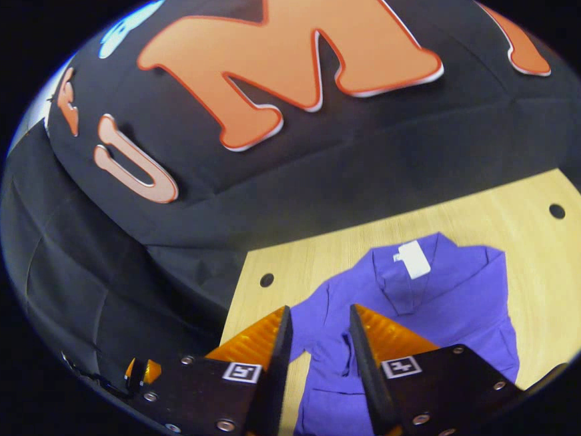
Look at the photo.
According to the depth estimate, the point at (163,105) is 10.4 in from the camera.
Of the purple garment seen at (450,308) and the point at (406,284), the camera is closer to the purple garment seen at (450,308).
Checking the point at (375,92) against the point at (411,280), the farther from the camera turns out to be the point at (411,280).
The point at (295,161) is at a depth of 14.3 in.
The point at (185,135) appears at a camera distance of 12.7 in.
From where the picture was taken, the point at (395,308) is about 13.5 in away.
